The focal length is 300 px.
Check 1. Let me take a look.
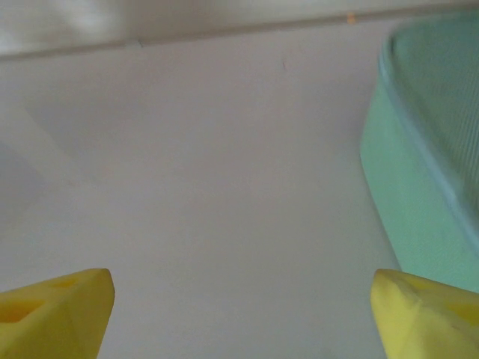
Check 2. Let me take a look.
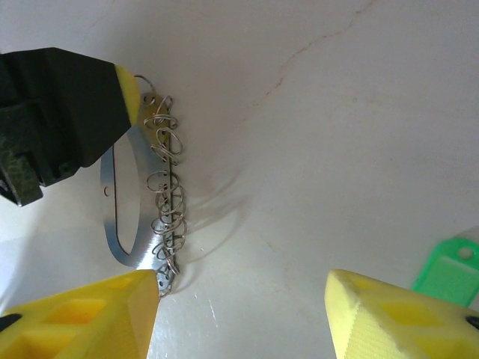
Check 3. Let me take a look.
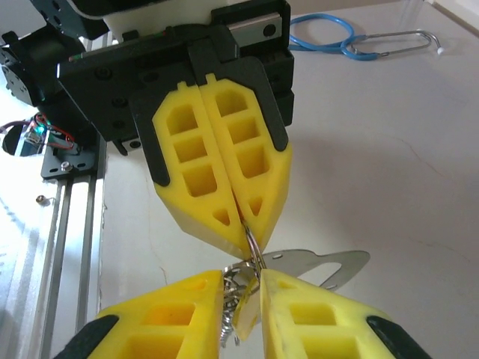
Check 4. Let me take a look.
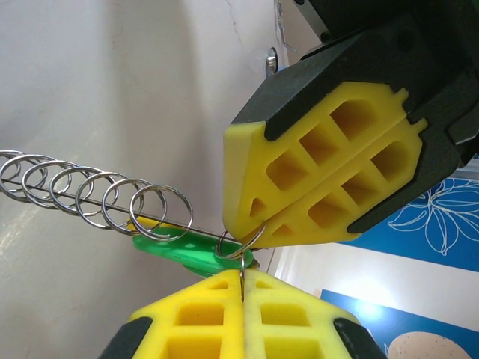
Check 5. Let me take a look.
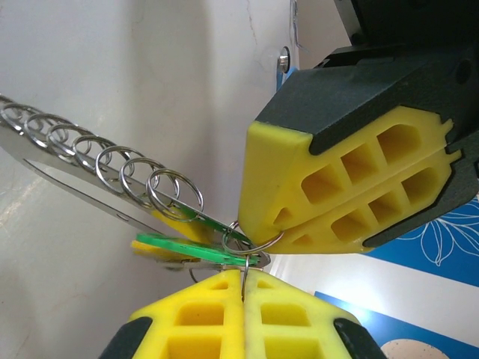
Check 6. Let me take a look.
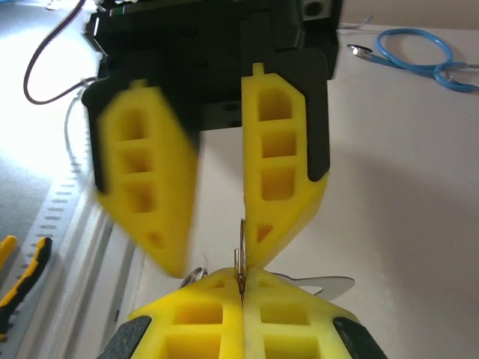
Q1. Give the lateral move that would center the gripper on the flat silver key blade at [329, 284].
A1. 8.9 cm right.

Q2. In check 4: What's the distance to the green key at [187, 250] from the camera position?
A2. 10.6 cm.

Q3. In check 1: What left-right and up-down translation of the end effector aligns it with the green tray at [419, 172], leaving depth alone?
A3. 8.8 cm right, then 1.0 cm up.

